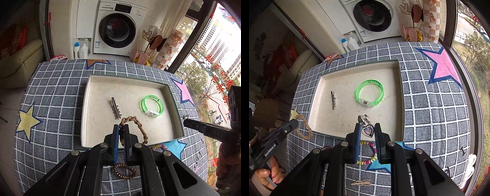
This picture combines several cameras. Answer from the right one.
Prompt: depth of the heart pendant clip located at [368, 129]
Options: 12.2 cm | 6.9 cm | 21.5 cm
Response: 12.2 cm

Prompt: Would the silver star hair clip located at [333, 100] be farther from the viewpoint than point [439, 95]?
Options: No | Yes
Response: Yes

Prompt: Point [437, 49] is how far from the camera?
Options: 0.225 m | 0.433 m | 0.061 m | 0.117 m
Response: 0.225 m

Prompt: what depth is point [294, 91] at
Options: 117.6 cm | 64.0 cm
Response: 117.6 cm

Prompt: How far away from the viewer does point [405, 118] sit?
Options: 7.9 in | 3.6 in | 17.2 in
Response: 7.9 in

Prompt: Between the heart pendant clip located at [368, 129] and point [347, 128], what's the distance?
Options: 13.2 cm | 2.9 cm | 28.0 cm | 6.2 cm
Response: 13.2 cm

